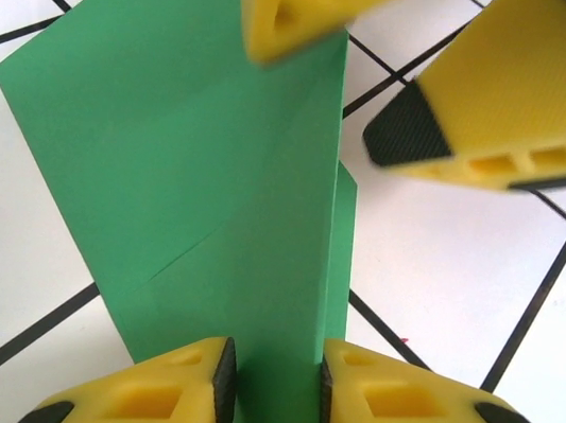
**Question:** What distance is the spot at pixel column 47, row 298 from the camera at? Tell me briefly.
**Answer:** About 11.1 cm.

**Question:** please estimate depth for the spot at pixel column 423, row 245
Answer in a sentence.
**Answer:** The depth is 15.2 cm.

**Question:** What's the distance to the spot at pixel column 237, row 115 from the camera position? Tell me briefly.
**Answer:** 11.8 cm.

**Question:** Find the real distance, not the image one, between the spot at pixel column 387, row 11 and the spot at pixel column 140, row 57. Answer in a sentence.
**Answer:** It comes to 14.5 cm.

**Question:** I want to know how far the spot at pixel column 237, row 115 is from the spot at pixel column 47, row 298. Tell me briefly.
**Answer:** Best guess: 7.2 cm.

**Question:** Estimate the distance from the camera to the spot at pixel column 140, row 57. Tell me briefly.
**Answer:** Somewhere near 13.0 cm.

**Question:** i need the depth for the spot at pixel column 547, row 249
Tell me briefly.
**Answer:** 16.6 cm from the camera.

